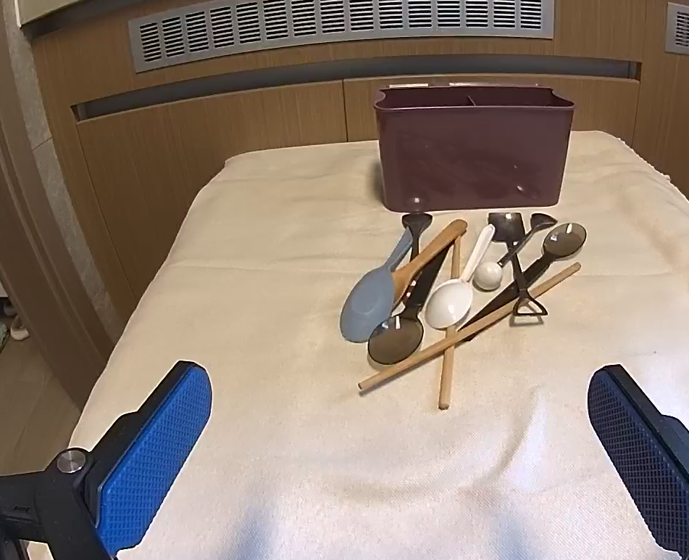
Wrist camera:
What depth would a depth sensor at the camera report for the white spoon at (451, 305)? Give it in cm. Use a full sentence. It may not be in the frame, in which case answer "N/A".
The camera sees the white spoon at (451, 305) at a depth of 29.8 centimetres.
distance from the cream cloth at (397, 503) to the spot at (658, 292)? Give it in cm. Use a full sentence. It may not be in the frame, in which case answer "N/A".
Measured in 3D, the distance from the cream cloth at (397, 503) to the spot at (658, 292) is 25.1 centimetres.
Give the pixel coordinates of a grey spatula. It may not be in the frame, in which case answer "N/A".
(371, 301)
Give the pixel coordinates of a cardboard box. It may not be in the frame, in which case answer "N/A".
N/A
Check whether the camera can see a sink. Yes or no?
no
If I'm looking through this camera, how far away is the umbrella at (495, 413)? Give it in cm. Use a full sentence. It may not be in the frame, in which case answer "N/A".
N/A
